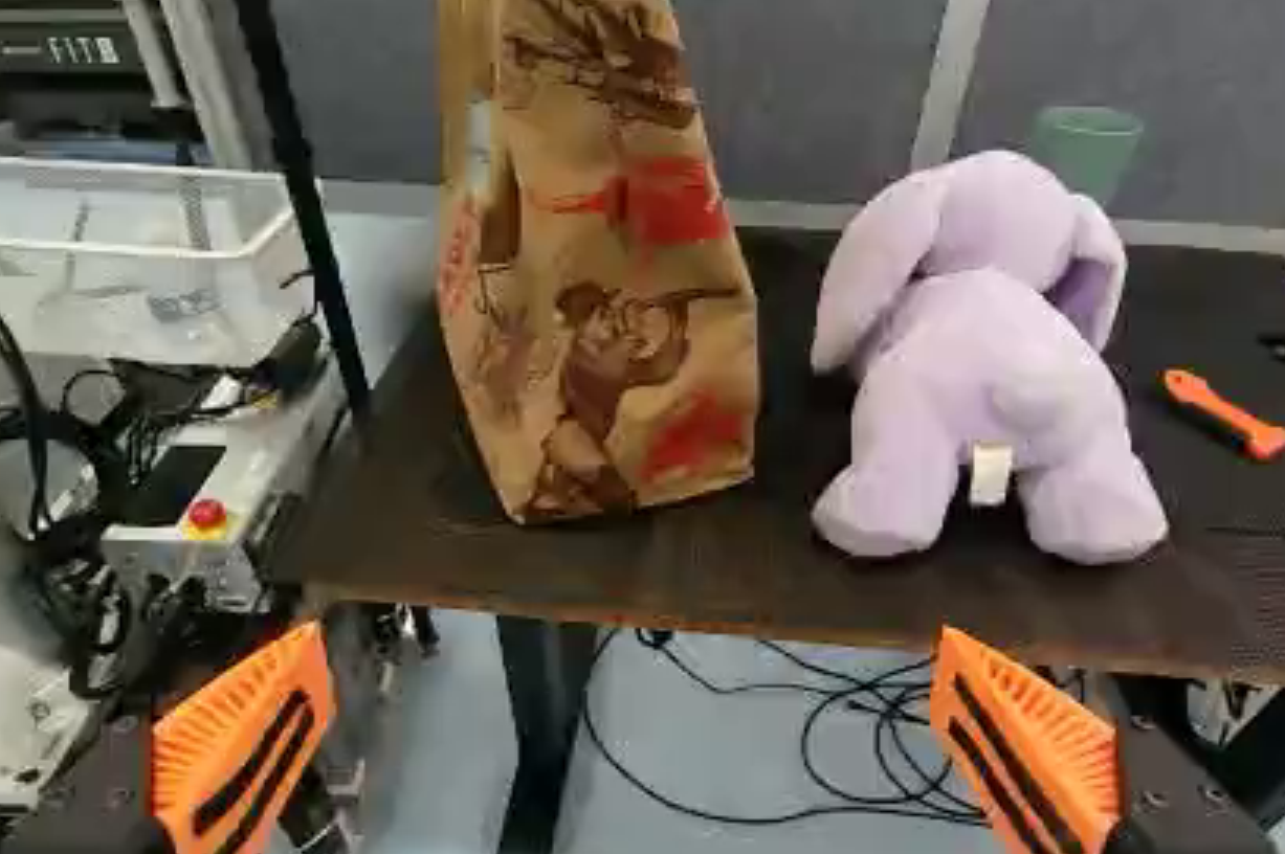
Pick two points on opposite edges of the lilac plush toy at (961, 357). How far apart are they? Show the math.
Physical span ≈ 20.1 cm
Edge pixels: (812, 357), (1104, 357)
Apparent span = 1104 - 812 = 292 px
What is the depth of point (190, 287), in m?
0.675
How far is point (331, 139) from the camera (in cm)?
94.2
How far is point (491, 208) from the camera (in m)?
0.456
